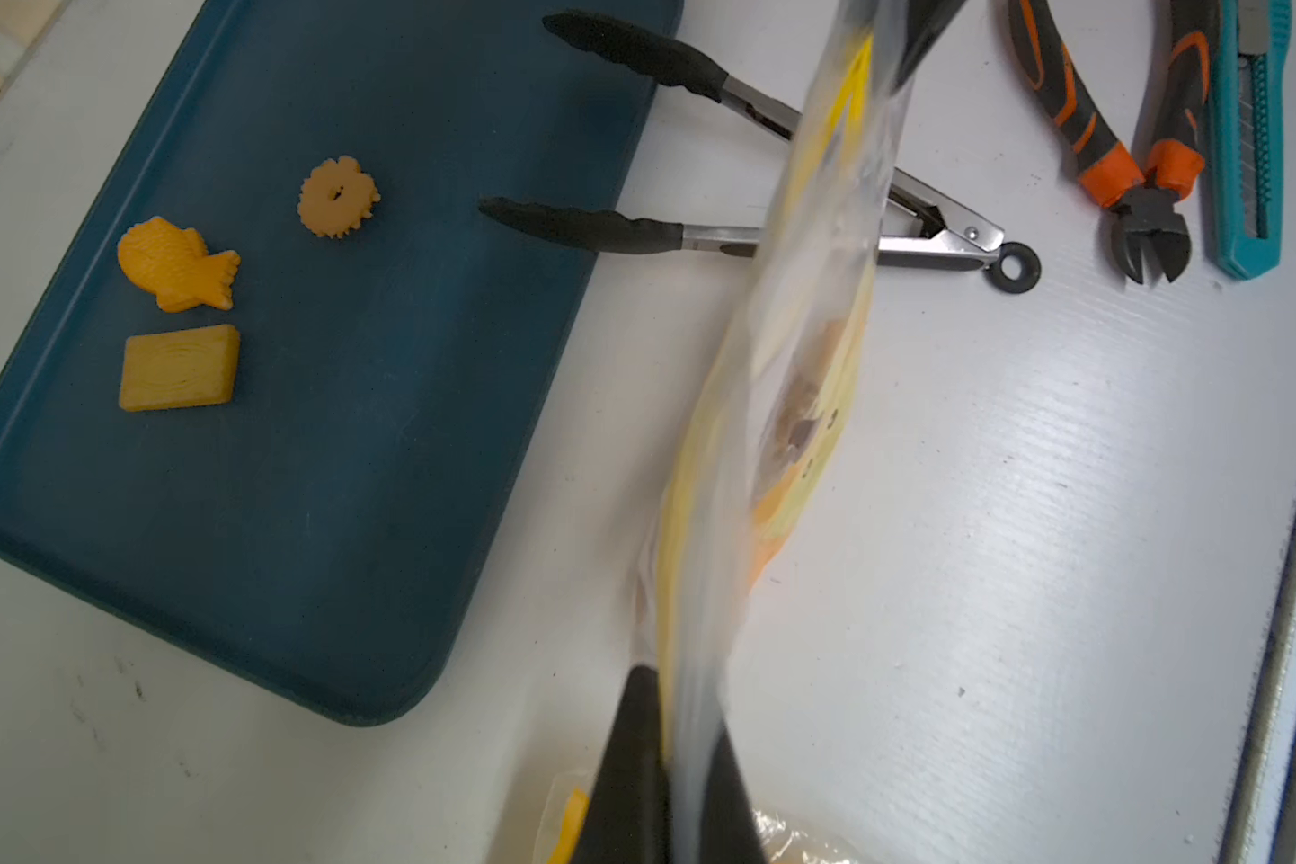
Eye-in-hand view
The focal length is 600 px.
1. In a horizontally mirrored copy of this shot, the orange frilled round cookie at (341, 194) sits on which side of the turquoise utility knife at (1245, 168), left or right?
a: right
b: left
a
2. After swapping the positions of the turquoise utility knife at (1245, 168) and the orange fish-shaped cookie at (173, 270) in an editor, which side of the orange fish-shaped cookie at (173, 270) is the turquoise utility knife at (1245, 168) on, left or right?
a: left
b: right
a
